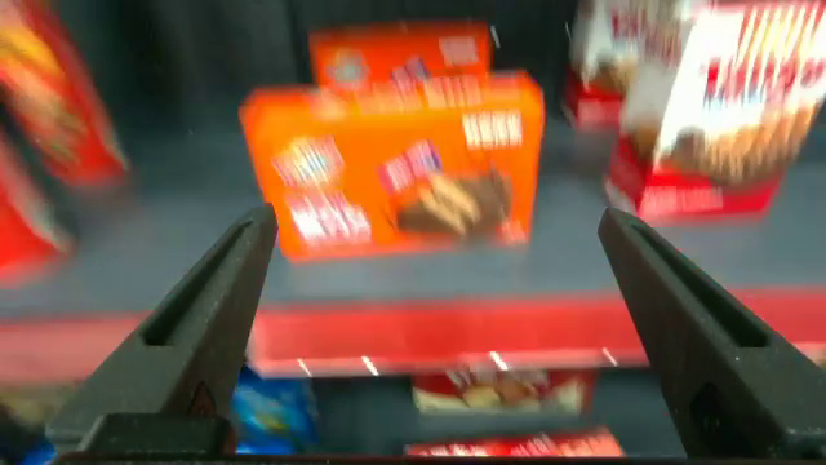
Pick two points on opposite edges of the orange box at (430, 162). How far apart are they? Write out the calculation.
True span: about 17.6 cm
Edge pixels: (257, 176), (537, 155)
Apparent span = sqrt((537 - 257)^2 + (176 - 155)^2) = 281 px
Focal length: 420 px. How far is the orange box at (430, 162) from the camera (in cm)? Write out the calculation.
Distance from the camera = focal length * true span / apparent span = 420 * 17.6 / 281 = 26.3 cm
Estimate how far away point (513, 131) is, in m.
0.255
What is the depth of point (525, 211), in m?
0.289
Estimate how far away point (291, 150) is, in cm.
25.6
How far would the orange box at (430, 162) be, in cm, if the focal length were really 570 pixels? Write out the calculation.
Distance from the camera = focal length * true span / apparent span = 570 * 17.6 / 281 = 35.7 cm
